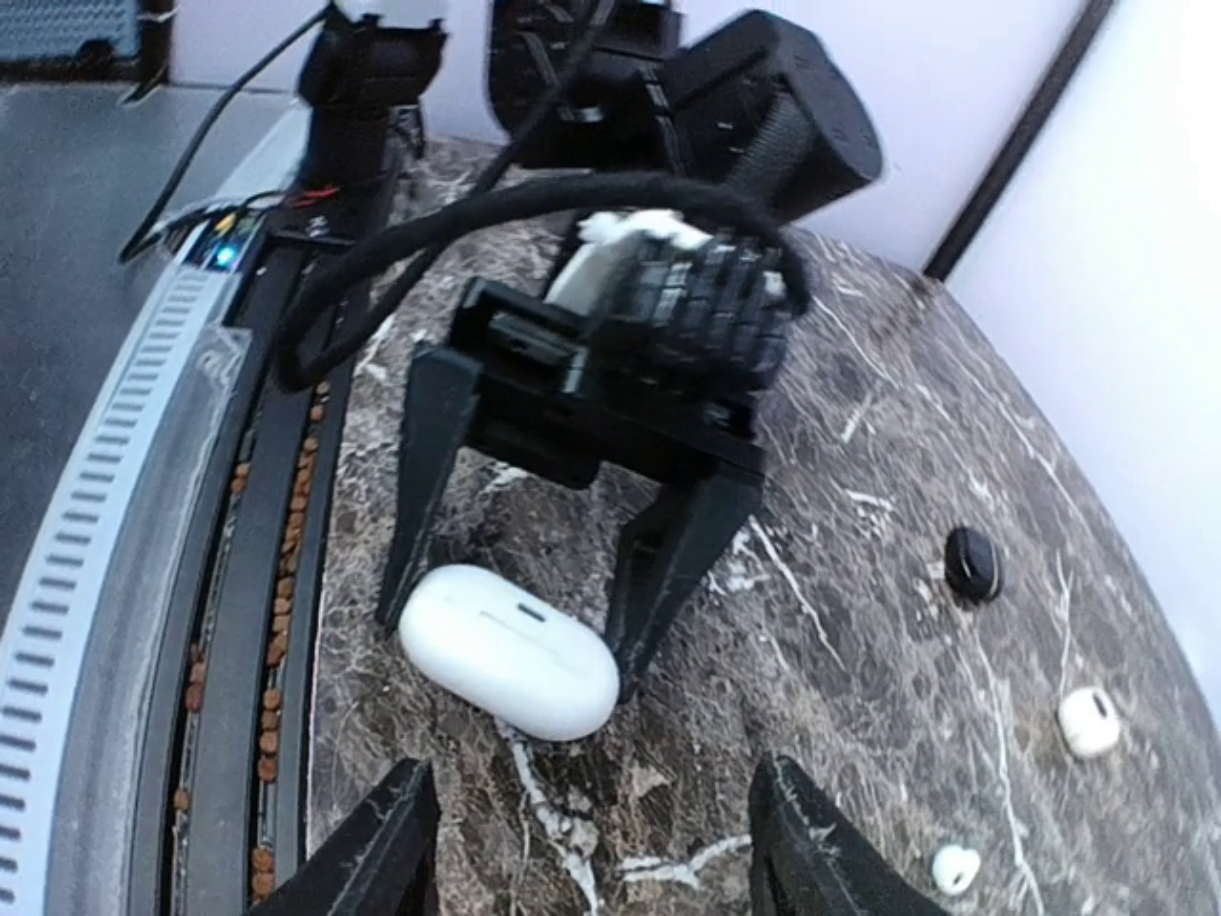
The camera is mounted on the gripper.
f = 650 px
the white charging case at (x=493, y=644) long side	0.063m.
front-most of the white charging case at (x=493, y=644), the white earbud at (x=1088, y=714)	The white charging case.
